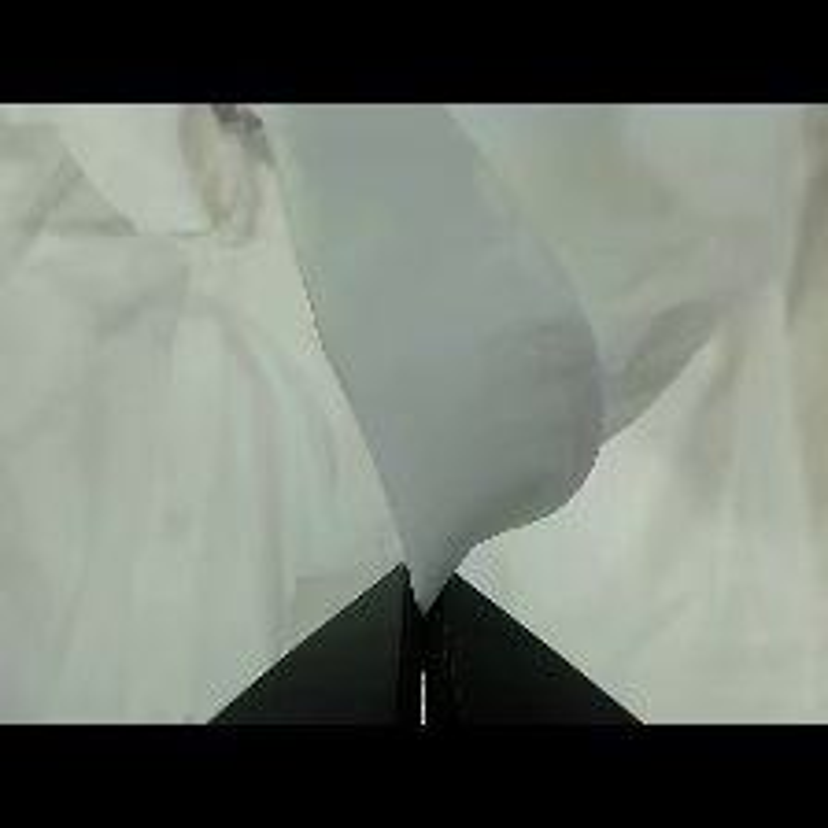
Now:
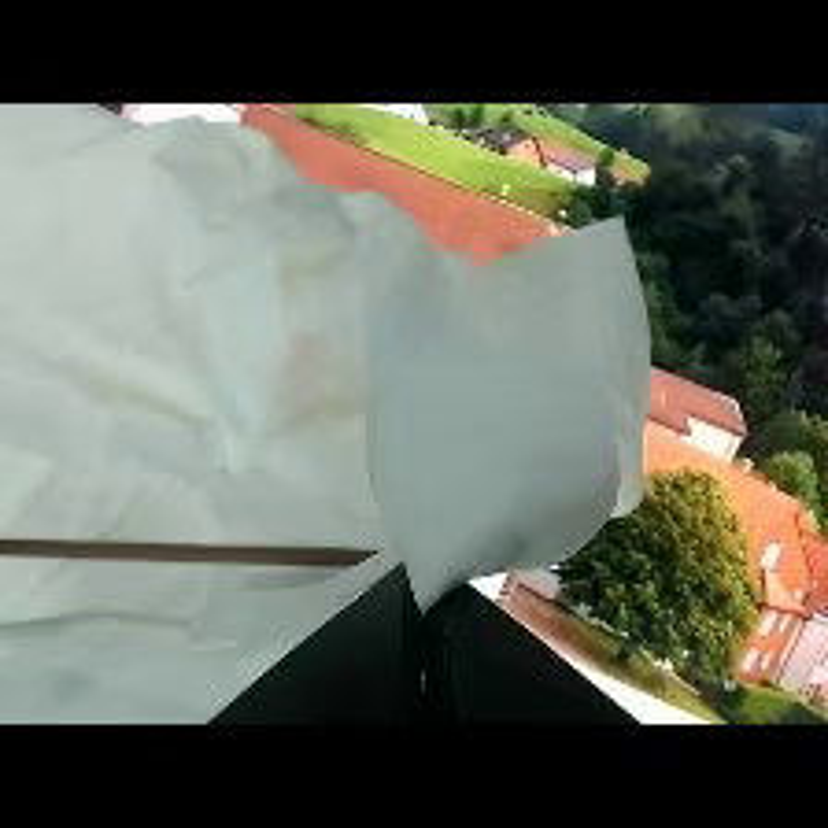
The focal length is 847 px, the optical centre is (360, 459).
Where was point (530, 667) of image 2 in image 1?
on the gripper
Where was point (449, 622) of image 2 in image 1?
on the gripper
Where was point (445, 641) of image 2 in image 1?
on the gripper
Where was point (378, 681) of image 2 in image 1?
on the gripper
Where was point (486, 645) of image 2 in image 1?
on the gripper
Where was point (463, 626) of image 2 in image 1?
on the gripper
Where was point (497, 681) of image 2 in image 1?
on the gripper
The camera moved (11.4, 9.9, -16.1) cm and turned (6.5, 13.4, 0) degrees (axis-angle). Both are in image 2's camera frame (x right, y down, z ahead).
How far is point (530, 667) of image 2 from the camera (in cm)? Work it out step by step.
Match in image 1: it moves with the camera, so can't triangulate
Depth ≈ 11.6 cm
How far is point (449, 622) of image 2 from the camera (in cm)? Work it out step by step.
Match in image 1: it moves with the camera, so can't triangulate
Depth ≈ 13.4 cm
